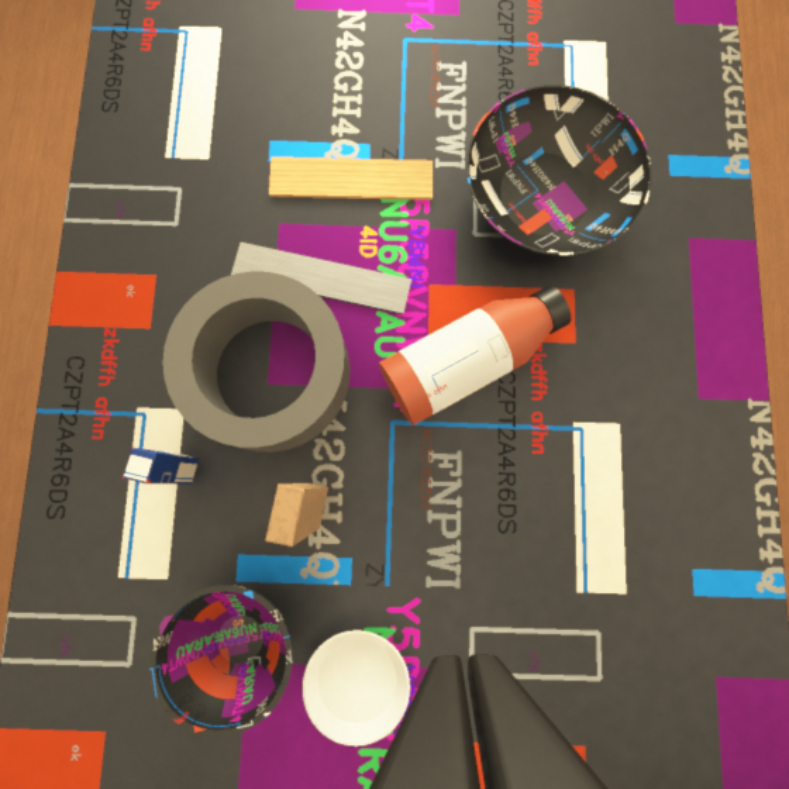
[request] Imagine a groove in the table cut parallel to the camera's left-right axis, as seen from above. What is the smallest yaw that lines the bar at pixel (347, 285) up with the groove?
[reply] Around 13°.
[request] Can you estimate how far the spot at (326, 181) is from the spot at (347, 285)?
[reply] Around 83 millimetres.
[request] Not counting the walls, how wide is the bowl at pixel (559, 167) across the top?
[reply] Around 124 millimetres.
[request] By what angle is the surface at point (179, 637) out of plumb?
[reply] Around 28°.
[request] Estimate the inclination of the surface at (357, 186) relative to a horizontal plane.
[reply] Around 0°.
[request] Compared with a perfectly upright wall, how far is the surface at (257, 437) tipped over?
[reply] Around 90°.
